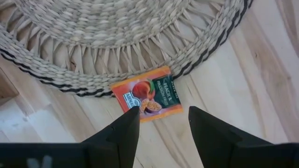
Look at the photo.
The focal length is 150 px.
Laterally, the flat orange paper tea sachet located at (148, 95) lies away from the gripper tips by 12 mm to the left.
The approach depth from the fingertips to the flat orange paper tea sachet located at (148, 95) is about 75 mm.
